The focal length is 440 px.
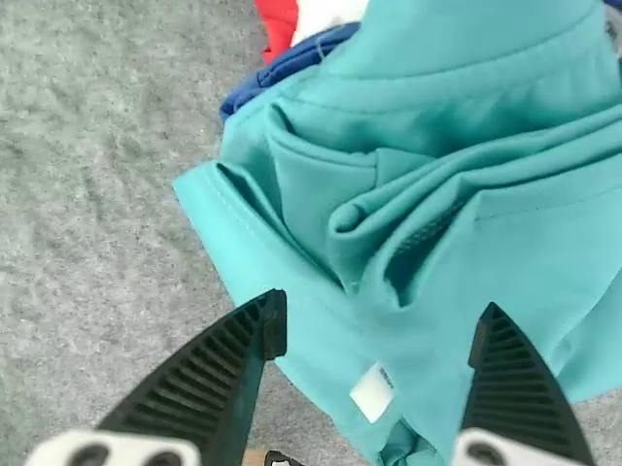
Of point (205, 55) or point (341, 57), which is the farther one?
point (205, 55)

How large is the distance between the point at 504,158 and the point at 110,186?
184 millimetres

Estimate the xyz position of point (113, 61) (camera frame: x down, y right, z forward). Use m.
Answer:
(-0.079, -0.095, 0.202)

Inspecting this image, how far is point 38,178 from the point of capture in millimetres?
219

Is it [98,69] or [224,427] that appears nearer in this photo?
[224,427]

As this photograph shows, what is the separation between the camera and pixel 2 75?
0.664ft

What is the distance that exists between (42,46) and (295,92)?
0.466 ft

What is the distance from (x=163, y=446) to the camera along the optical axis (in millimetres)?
71

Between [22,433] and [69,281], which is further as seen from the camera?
[22,433]

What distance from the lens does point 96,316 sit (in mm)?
247

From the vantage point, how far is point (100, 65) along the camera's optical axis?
20.2cm

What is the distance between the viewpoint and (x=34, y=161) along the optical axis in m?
0.217

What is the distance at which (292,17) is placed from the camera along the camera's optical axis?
0.528 ft

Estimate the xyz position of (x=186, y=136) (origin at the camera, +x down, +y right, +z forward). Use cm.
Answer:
(-4.7, -6.5, 21.3)

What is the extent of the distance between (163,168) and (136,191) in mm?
19

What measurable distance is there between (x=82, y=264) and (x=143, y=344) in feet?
0.185

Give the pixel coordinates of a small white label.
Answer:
[371, 391]

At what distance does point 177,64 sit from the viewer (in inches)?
7.96
